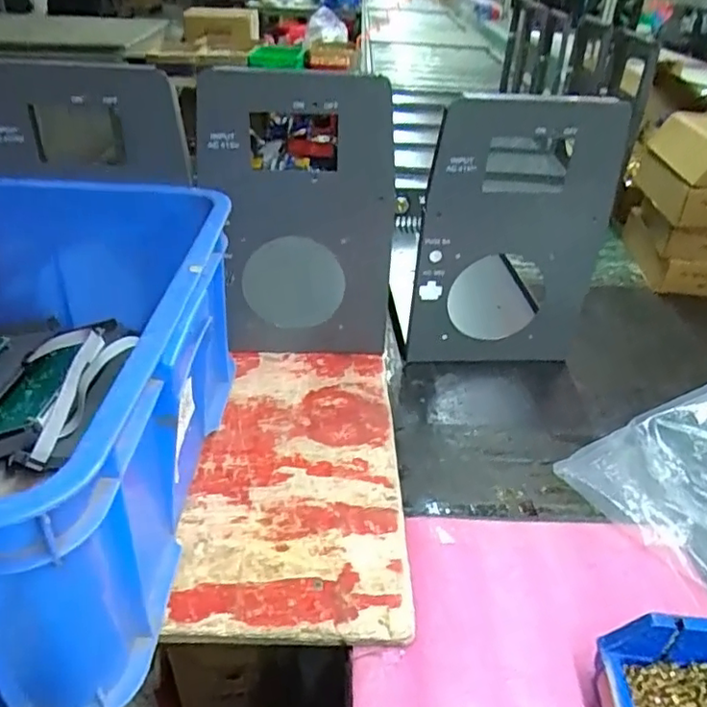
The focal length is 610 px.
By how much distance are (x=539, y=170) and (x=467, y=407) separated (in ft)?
0.856

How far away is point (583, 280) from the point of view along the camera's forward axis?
0.698m

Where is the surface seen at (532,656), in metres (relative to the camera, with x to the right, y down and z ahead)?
(0.127, 0.214, 0.430)

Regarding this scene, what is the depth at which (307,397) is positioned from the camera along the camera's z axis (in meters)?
0.657

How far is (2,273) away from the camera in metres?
0.681

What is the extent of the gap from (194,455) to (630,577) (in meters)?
0.384

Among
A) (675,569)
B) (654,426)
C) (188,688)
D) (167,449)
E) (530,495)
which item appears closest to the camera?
(167,449)

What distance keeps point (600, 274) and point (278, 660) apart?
2.386ft

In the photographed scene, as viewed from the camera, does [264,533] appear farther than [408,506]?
No

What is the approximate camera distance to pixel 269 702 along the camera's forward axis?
823mm

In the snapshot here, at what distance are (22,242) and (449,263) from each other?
0.461 m

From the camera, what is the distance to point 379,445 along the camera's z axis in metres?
0.596

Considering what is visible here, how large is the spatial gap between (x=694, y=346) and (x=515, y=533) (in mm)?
466

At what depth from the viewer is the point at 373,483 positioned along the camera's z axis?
55.2 cm

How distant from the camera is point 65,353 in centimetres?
59.0

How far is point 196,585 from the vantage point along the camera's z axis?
0.458m

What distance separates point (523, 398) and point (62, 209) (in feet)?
1.743

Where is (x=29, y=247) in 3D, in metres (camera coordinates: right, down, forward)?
(-0.349, -0.114, 0.654)

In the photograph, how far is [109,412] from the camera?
0.323 meters

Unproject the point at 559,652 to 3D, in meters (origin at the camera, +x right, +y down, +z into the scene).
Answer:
(0.147, 0.213, 0.432)

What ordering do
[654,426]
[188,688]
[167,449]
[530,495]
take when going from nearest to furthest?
[167,449], [530,495], [654,426], [188,688]

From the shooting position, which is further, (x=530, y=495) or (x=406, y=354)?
(x=406, y=354)

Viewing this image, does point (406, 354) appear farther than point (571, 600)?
Yes
